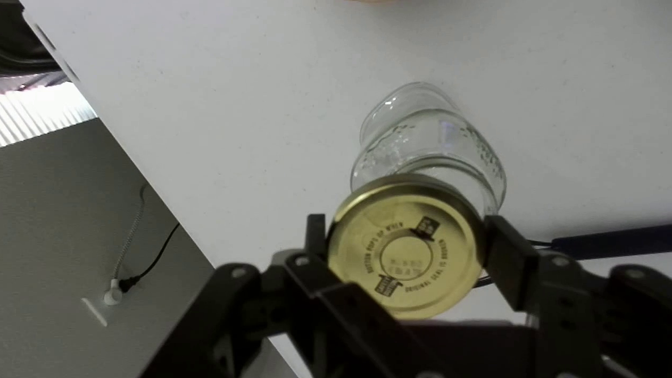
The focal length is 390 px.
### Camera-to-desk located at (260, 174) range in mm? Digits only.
383

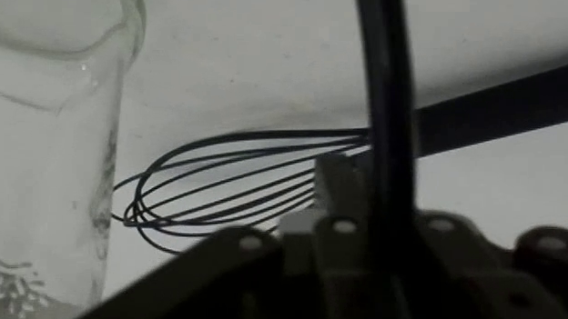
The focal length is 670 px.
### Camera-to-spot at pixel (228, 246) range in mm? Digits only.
119

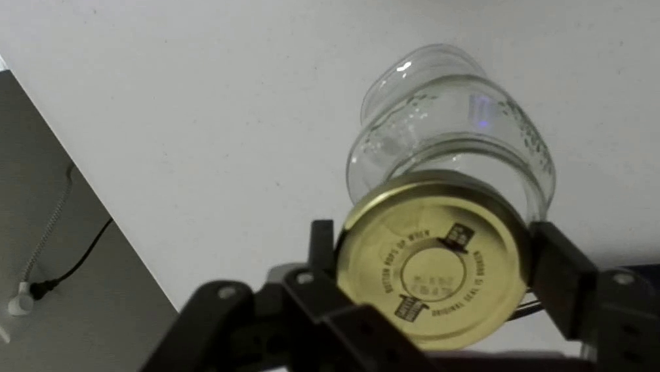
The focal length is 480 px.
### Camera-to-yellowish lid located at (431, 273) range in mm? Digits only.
162

